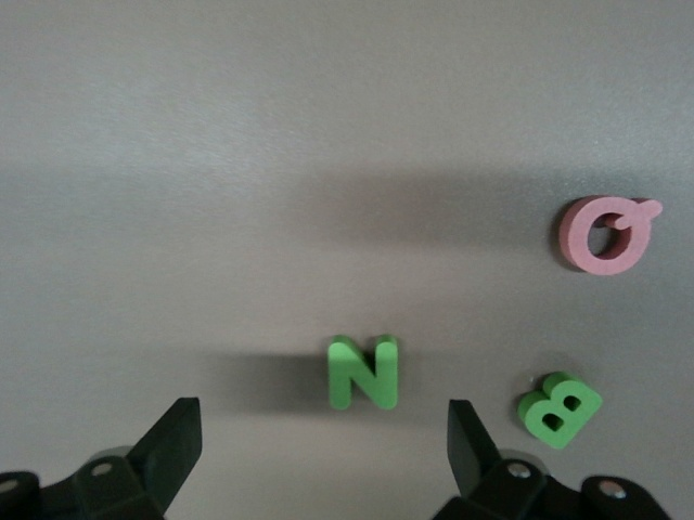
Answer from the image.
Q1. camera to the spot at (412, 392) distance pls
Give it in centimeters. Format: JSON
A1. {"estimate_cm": 19.2}

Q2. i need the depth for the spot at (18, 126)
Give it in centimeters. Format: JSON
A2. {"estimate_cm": 17.2}

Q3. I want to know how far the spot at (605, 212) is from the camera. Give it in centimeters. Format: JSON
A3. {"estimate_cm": 16.6}

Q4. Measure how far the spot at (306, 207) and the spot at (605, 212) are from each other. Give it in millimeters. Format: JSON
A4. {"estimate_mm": 120}

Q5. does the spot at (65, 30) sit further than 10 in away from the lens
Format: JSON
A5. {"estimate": false}

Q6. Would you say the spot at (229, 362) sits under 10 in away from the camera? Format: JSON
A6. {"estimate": true}

